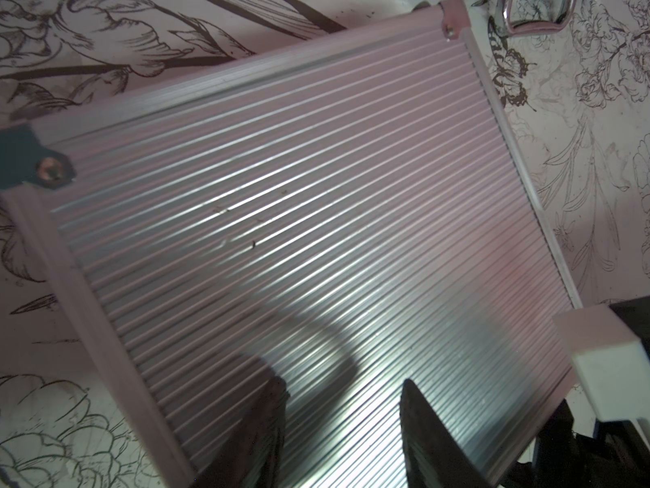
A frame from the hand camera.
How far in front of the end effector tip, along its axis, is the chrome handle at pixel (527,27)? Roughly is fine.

24 centimeters or so.

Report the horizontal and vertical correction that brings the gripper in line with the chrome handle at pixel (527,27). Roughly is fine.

17 centimeters to the right and 14 centimeters up should do it.

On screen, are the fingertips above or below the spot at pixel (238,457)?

The fingertips appear above the spot at pixel (238,457) in the image.

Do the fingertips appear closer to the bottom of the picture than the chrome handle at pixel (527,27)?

Yes.

